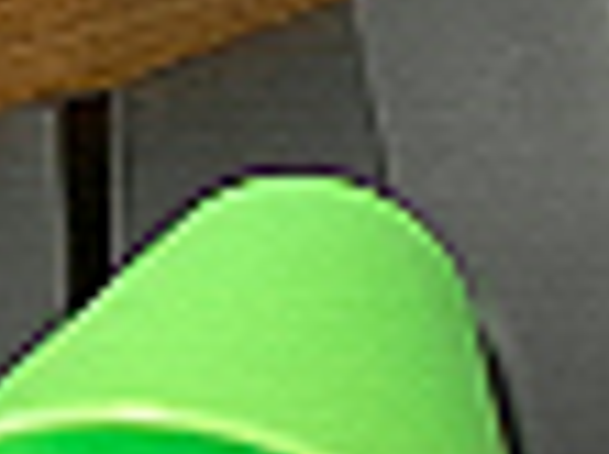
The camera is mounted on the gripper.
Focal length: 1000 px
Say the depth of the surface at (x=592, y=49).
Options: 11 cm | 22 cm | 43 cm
43 cm

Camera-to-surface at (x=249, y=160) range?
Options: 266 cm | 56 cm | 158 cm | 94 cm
56 cm

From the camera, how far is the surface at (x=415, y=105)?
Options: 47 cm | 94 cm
47 cm

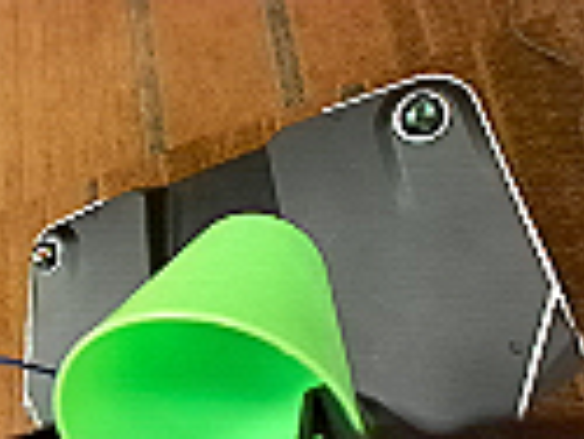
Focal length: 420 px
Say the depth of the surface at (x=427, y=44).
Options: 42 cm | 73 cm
73 cm

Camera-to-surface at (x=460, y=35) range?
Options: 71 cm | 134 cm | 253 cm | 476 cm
71 cm

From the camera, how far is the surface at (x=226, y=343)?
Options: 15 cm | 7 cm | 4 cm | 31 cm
15 cm

